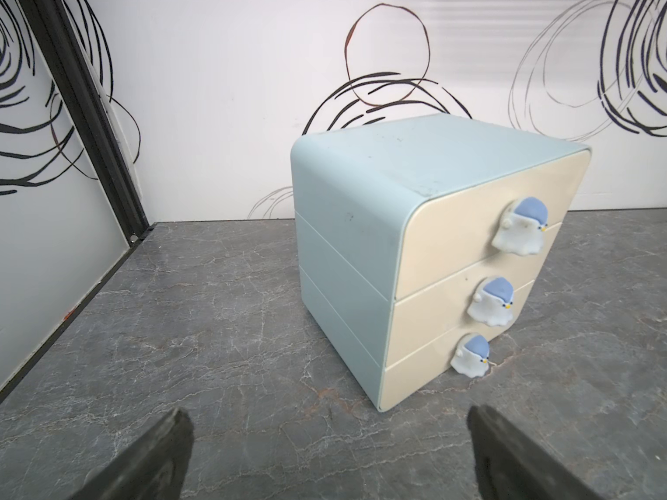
The range from the camera to the spot at pixel 21,205 is 12.8 in.
The spot at pixel 370,389 appears at a camera distance of 8.6 in.
Looking through the camera, the spot at pixel 96,381 is about 9.8 in away.
As the crow flies, the spot at pixel 278,321 to the spot at pixel 349,333 is 4.1 in.
In camera coordinates, the spot at pixel 349,333 has a depth of 8.9 in.
The spot at pixel 480,447 has a depth from the camera of 3.4 in.
Relative to the camera, the spot at pixel 278,321 sits at a depth of 11.9 in.
